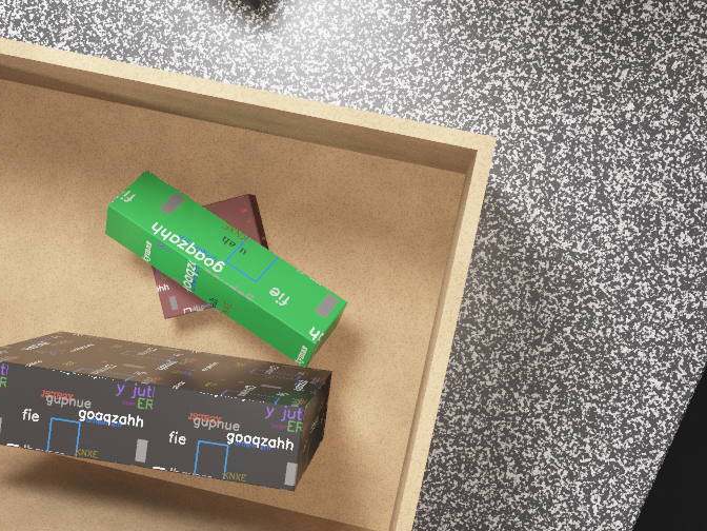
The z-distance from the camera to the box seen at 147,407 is 60.4 cm.
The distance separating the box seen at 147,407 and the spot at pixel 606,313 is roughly 35.0 cm.
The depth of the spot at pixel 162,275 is 73.1 cm.
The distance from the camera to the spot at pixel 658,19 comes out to 72.6 cm.
